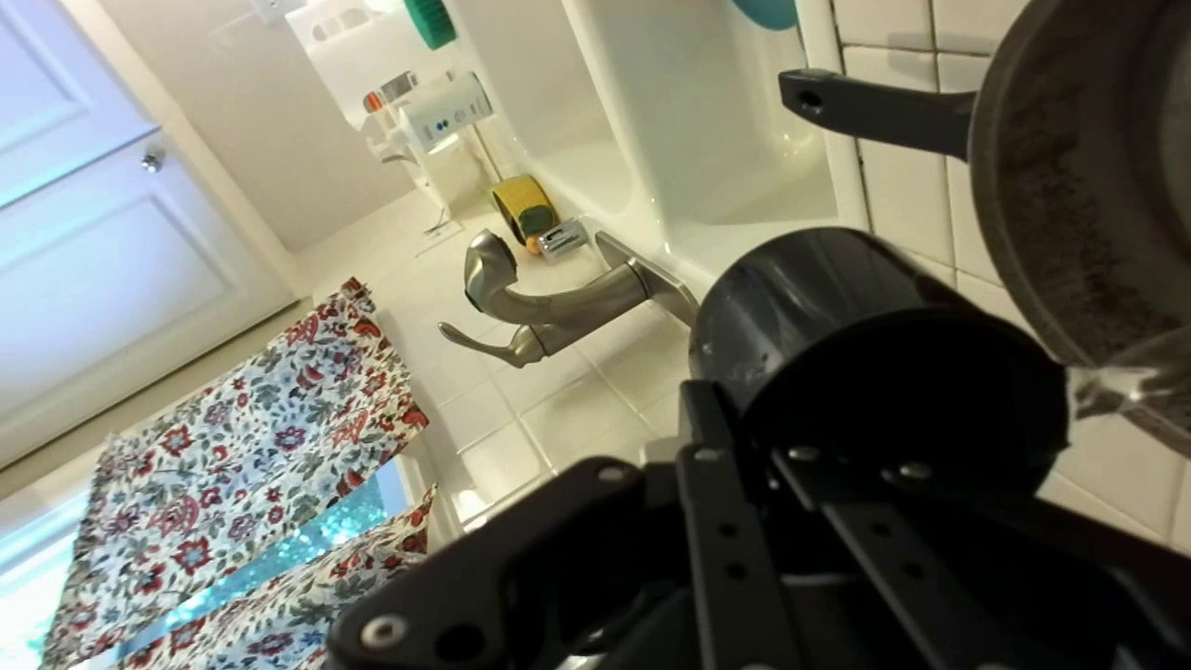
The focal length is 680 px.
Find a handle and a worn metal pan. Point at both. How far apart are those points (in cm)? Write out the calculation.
Handle: pixel (903, 117), depth ~ 24.7 cm
Worn metal pan: pixel (1068, 133), depth ~ 22.7 cm
Difference across the image ~ 4.7 cm
Depth difference = 24.7 - 22.7 = 2.0 cm
Straight-line distance = sqrt(difference across the image**2 + depth difference**2) = sqrt(4.7**2 + 2.0**2) = 5.1 cm
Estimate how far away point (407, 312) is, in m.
1.109
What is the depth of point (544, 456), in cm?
73.8
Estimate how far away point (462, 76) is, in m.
1.064
